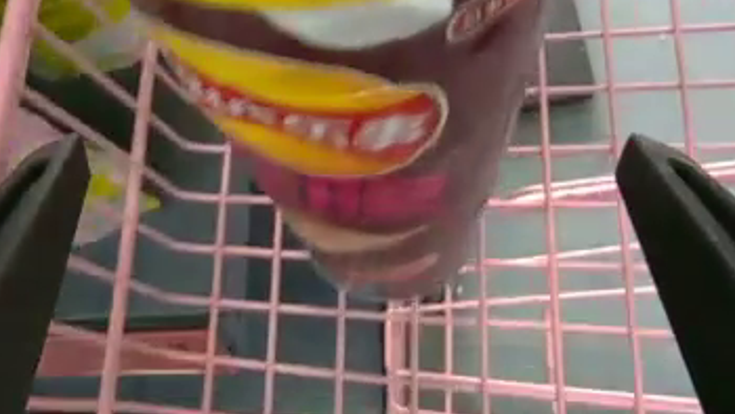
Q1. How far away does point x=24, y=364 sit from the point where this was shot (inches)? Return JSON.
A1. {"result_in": 3.5}

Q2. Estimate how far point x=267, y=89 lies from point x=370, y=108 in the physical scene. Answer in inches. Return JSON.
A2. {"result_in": 0.5}

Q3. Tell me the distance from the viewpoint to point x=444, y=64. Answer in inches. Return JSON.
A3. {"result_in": 3.1}

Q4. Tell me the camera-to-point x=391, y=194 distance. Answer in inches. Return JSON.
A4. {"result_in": 4.9}

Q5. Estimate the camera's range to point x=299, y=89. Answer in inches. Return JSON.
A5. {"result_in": 3.2}

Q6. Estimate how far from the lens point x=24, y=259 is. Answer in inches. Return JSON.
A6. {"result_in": 3.5}

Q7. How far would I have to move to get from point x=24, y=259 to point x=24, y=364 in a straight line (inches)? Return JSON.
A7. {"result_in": 0.6}

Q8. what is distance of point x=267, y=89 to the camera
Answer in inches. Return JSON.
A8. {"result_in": 3.3}

